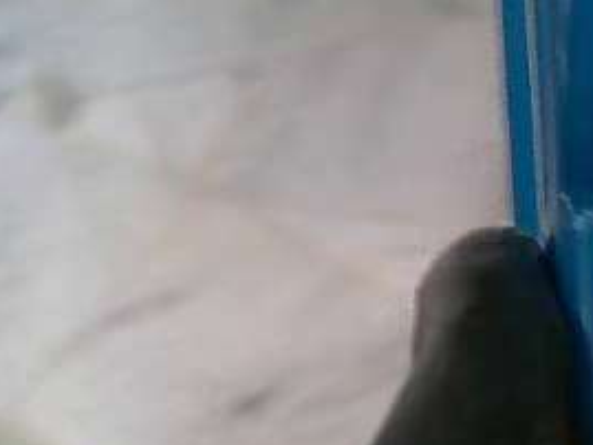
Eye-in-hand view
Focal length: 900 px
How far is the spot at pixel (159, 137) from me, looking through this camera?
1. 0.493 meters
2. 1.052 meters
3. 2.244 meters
2
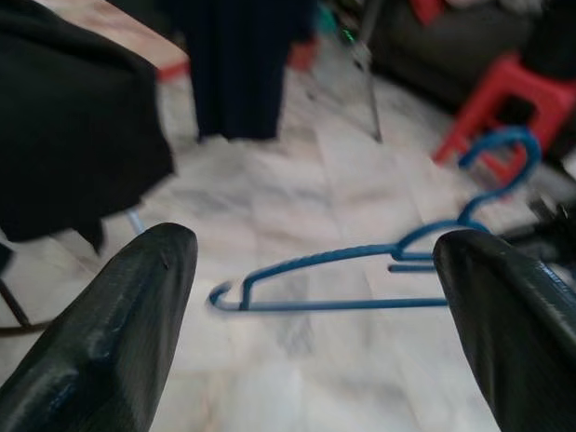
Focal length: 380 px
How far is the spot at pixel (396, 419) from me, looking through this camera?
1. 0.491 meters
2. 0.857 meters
2
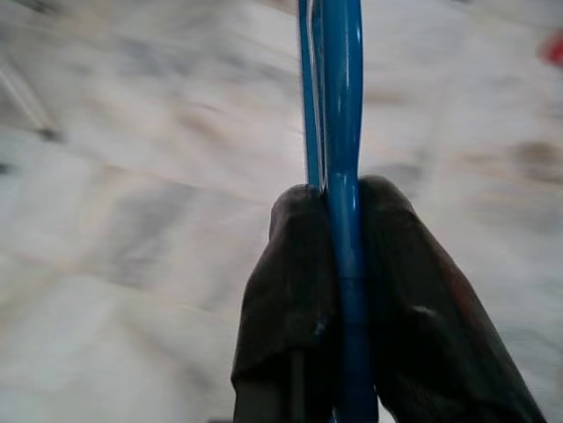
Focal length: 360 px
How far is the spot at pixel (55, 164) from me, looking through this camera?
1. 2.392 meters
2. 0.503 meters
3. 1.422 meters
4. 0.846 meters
4
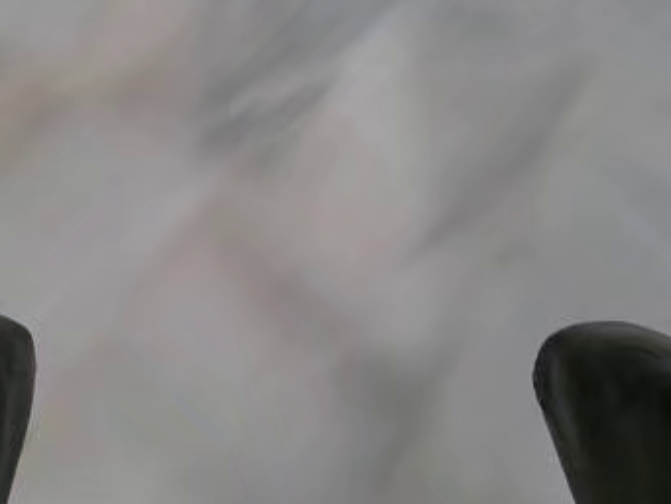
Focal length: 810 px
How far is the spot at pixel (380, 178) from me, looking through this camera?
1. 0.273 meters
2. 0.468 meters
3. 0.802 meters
3
